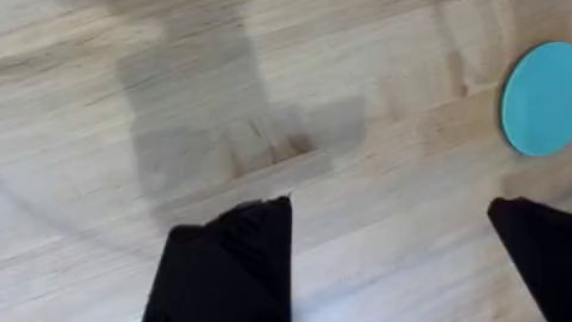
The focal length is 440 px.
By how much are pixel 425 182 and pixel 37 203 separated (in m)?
0.343

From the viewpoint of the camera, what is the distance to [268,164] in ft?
1.250

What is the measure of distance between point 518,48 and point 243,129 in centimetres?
28.3

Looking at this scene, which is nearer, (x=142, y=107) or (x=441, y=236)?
(x=142, y=107)

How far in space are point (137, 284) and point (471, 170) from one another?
0.340m

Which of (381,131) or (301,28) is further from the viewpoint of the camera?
(381,131)

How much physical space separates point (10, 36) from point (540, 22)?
0.458 meters

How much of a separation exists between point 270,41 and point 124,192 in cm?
16.9

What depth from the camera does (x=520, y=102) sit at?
43.9 centimetres

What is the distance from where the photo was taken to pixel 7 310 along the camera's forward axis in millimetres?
345

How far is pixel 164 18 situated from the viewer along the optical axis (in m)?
0.331

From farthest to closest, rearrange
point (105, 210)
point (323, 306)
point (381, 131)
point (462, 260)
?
point (462, 260) > point (323, 306) > point (381, 131) > point (105, 210)

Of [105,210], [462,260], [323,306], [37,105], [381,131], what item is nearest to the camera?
[37,105]

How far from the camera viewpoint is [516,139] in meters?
0.447

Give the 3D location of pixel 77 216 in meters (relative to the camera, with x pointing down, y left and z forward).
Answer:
(0.044, 0.163, 0.344)

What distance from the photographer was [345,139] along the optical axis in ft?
1.303

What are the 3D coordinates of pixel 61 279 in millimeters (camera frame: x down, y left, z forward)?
(95, 180, 351)

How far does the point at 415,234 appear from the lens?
446 mm

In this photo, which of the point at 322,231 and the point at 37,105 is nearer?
the point at 37,105

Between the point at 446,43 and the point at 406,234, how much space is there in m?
0.189

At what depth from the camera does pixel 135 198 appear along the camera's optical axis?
354 mm

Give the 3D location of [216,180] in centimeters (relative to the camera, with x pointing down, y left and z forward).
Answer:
(1.7, 5.8, 37.1)

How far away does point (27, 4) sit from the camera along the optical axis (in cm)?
30.4
